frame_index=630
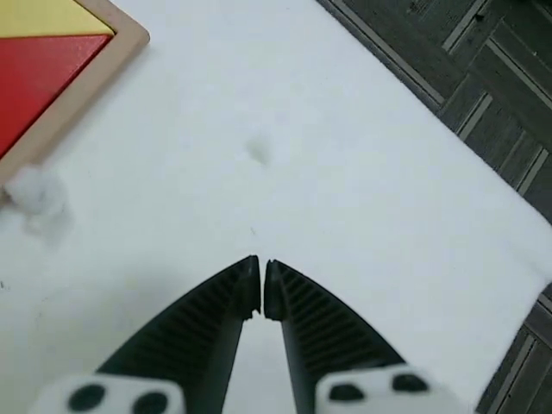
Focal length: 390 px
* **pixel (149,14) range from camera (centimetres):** 19
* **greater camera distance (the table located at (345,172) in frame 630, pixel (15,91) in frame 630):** table located at (345,172) in frame 630
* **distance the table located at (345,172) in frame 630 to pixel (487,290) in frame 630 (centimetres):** 10
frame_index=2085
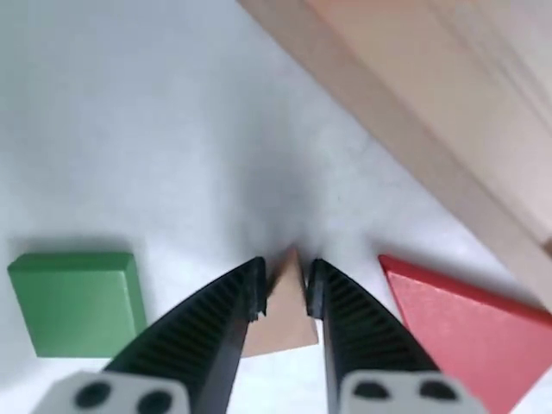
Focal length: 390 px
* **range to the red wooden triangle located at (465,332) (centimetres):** 13
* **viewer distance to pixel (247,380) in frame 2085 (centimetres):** 14
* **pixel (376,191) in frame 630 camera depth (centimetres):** 21
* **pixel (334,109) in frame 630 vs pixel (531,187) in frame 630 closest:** pixel (334,109) in frame 630
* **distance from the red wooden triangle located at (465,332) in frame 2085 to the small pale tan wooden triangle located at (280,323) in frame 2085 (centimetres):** 6
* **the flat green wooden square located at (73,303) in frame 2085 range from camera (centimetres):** 12
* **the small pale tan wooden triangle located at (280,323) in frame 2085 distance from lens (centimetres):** 12
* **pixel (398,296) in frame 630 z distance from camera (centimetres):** 21
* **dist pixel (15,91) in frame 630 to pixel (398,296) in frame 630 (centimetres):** 20
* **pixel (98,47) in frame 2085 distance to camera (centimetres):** 9
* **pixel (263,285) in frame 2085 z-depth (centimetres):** 12
